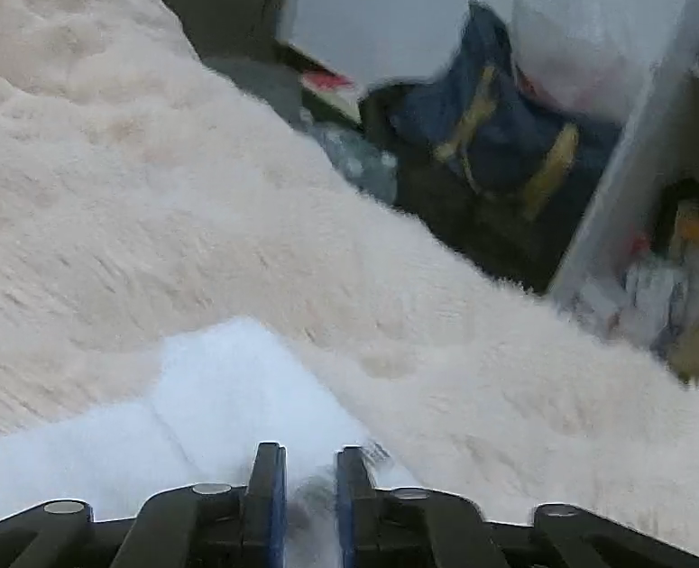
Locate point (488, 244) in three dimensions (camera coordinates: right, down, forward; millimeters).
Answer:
(309, -88, 1491)

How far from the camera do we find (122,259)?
0.856 feet

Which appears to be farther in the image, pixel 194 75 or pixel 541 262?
pixel 541 262

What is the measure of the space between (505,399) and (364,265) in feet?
0.293

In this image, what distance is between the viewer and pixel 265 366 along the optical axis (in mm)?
188

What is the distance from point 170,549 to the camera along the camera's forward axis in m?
0.079

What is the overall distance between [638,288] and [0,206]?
4.432ft

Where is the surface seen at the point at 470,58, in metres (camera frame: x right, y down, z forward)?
(0.296, -0.546, 1.562)

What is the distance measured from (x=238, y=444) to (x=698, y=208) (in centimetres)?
154.6

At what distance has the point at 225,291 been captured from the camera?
10.85 inches

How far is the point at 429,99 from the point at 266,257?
56.97 inches

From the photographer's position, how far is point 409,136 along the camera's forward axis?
165.8 centimetres

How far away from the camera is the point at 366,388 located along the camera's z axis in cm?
25.1

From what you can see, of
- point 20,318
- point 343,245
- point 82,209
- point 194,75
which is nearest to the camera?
point 20,318

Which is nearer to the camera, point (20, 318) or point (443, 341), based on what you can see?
point (20, 318)

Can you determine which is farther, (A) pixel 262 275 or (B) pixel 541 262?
(B) pixel 541 262

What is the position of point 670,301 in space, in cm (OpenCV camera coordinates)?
(68.4, 3.3, 133.0)

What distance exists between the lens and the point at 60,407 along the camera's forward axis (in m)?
0.187

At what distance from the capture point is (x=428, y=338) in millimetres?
300

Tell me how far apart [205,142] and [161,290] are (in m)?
0.276

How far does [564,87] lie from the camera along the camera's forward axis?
1434mm

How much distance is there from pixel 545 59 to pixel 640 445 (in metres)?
1.332

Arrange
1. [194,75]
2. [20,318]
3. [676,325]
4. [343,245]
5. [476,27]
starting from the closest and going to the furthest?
1. [20,318]
2. [343,245]
3. [194,75]
4. [676,325]
5. [476,27]
